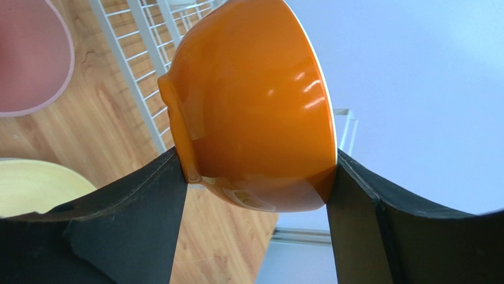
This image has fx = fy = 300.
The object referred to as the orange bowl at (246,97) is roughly 3.5 in long.
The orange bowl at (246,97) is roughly 2.5 in across.
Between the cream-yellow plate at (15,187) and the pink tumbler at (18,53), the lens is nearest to the pink tumbler.
